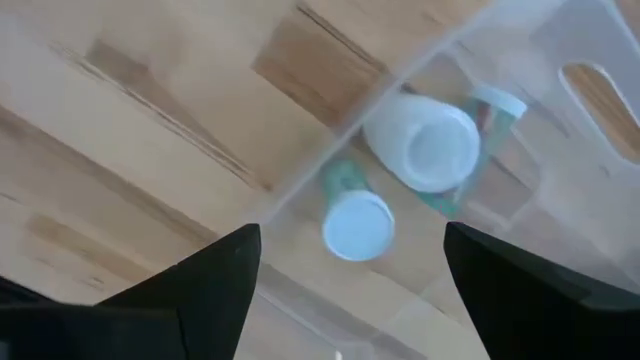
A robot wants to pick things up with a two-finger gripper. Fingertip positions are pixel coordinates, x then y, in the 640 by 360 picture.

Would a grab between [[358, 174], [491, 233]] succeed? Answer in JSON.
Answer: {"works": false, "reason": "slips"}

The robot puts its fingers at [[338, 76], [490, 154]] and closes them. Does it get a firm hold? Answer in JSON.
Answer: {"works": true}

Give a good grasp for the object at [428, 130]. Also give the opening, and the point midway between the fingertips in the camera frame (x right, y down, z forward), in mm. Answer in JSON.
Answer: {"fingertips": [[369, 51], [449, 200]], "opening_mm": 75, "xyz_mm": [36, -20, 136]}

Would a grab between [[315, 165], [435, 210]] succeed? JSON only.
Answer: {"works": false, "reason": "blocked"}

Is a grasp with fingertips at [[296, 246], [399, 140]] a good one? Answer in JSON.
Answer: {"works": false, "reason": "blocked"}

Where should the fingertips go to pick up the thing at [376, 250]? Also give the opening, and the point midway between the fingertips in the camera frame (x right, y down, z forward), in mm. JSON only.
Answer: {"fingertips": [[269, 223], [427, 204]], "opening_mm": 72, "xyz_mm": [10, 16, 147]}

